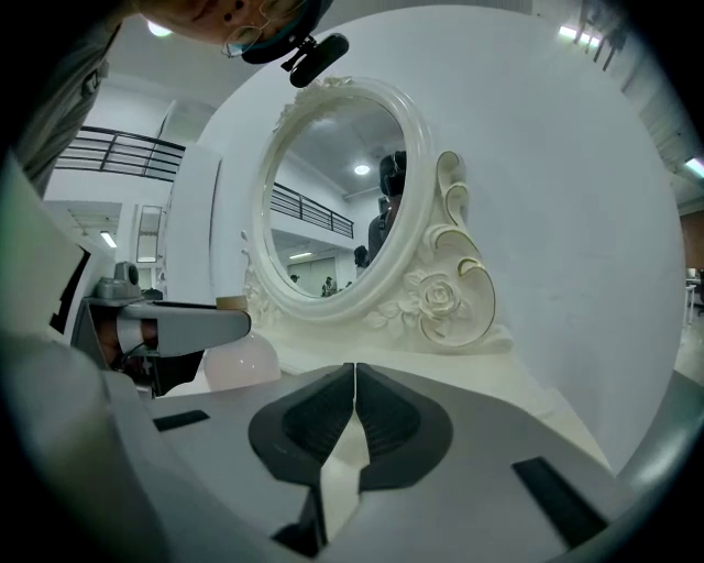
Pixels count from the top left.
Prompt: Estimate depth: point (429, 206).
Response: 22.9cm.

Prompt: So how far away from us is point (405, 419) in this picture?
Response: 5.6cm.

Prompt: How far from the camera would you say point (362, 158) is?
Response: 32.1cm.

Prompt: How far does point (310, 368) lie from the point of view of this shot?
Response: 23.2cm.

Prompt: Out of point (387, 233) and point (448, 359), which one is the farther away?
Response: Point (387, 233).

